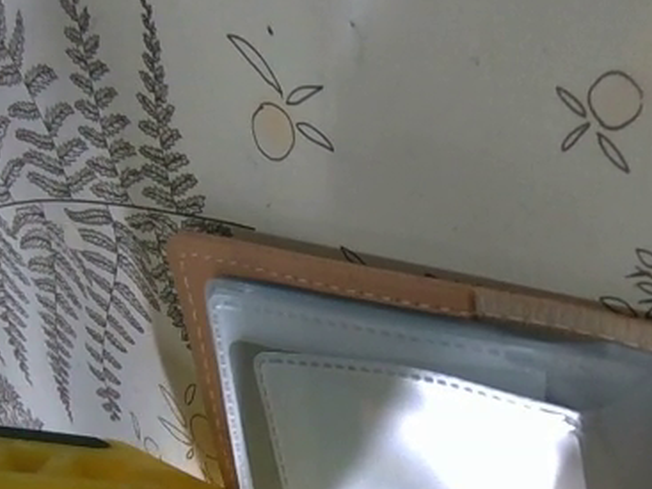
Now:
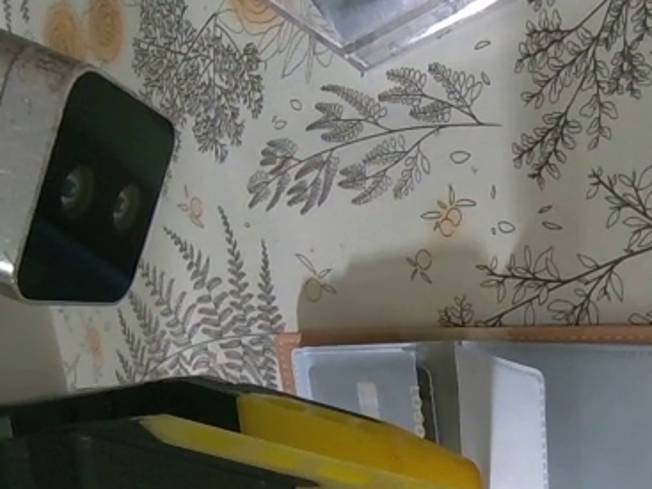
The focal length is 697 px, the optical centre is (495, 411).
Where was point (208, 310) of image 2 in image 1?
[36, 136]
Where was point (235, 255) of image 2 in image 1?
[79, 18]
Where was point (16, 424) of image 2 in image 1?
moved
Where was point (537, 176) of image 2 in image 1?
out of view
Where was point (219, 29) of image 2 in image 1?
out of view
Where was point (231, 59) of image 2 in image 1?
out of view
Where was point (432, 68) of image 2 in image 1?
out of view
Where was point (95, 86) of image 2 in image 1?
moved
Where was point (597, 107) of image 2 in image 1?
out of view
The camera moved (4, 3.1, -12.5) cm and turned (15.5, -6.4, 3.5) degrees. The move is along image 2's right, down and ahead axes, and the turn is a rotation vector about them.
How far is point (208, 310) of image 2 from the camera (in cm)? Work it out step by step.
In image 1: (36, 136)
Lens distortion: too large to triangulate
Depth by eye ≈ 27.5 cm
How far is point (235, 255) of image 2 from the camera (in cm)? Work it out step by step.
In image 1: (79, 18)
Lens distortion: small
With the camera's turn undone = (79, 18) rotated by (-15.5, 6.4, -3.5) degrees = (198, 271)
Disparity in x = 198 - 235 = -37 px
Pixels from centre = 198 - 495 = -297 px
Depth = (focal length * move right - pixels from centre * move ahead) / disparity = (697 * 4 - (-297) * (-12.5)) / (-37) = (2788 - 3712.5) / (-37) = -924.5 / (-37) = 25.0 cm
